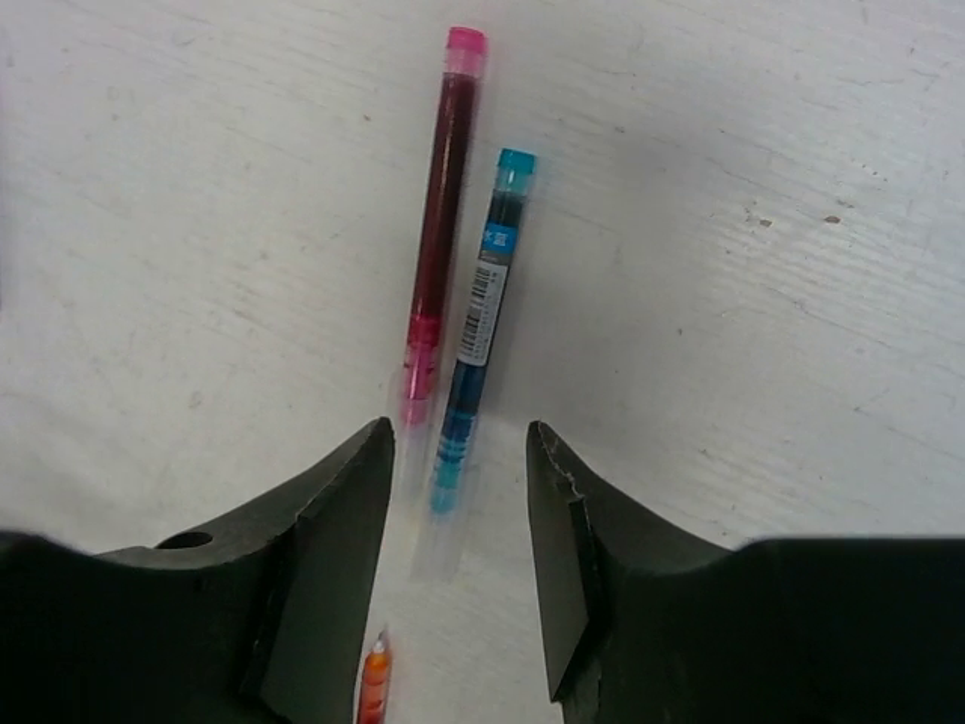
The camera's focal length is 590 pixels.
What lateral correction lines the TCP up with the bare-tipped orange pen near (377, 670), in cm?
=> left 3.3 cm
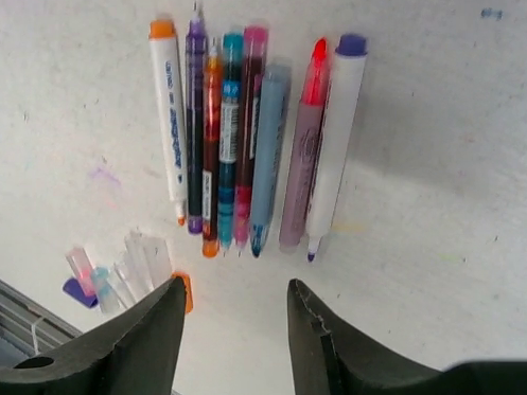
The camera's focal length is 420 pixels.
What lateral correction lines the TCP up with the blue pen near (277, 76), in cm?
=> right 1.7 cm
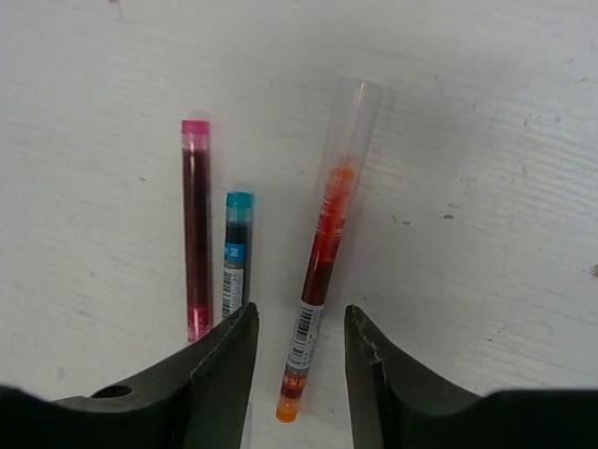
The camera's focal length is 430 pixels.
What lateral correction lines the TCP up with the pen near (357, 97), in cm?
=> right 2.0 cm
